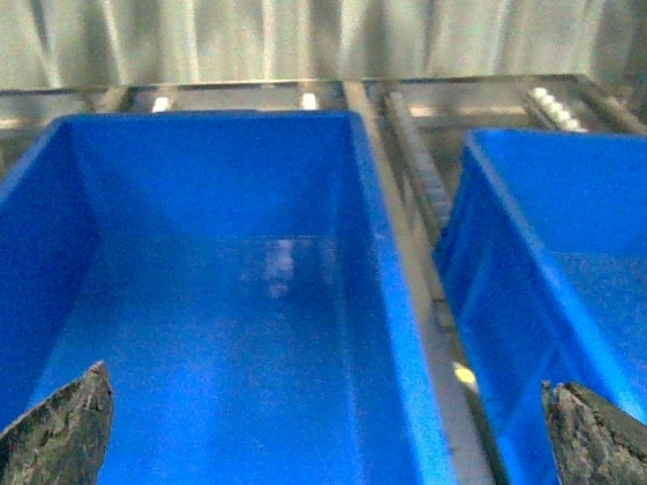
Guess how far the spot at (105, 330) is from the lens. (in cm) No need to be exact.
About 59 cm

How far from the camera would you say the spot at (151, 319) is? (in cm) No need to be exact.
About 61 cm

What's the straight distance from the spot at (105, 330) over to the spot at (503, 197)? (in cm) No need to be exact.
About 44 cm

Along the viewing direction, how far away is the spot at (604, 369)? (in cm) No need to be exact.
About 33 cm

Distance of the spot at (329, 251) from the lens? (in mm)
About 737 mm

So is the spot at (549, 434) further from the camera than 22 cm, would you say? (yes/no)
No

